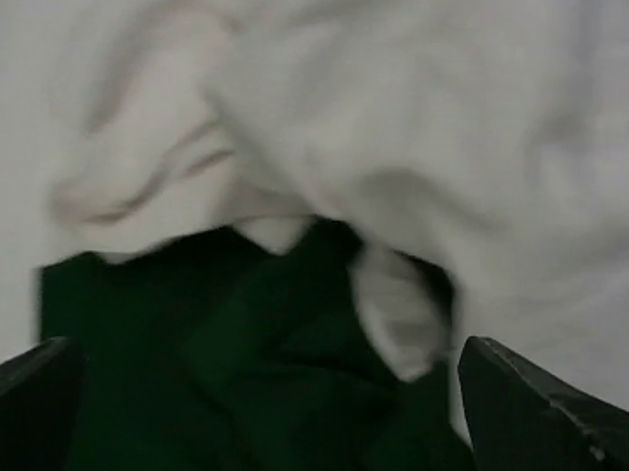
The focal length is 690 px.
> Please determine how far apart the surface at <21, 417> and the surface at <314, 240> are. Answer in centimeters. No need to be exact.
16 centimeters
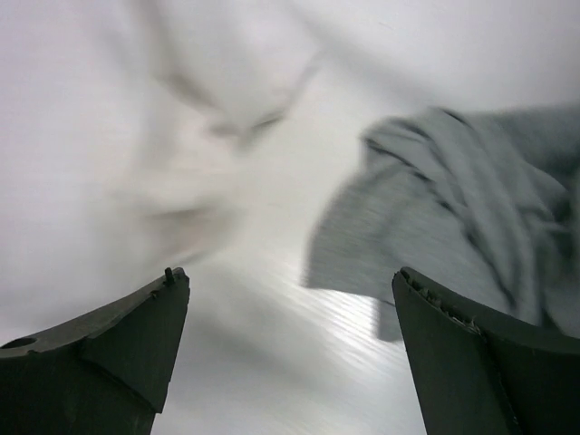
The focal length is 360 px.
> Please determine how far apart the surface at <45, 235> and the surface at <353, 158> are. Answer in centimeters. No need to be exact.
26 centimeters
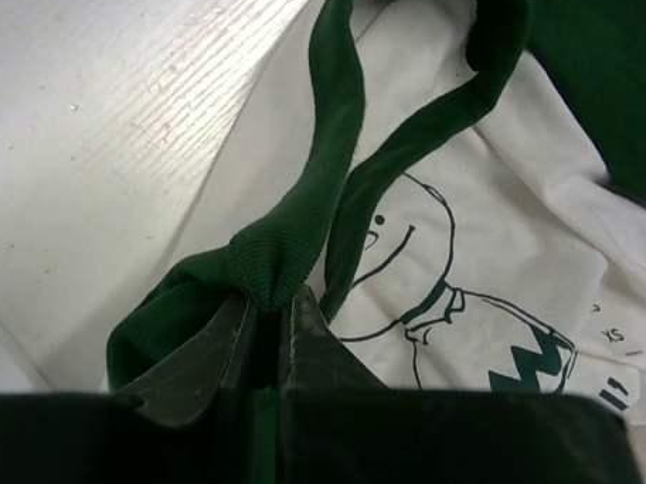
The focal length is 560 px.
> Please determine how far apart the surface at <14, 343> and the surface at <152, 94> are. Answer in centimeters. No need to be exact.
12 centimeters
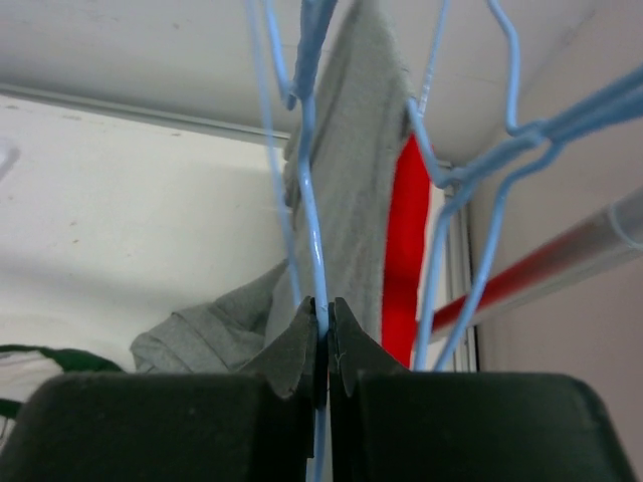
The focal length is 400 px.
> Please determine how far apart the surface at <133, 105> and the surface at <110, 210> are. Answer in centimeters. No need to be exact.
20 centimeters
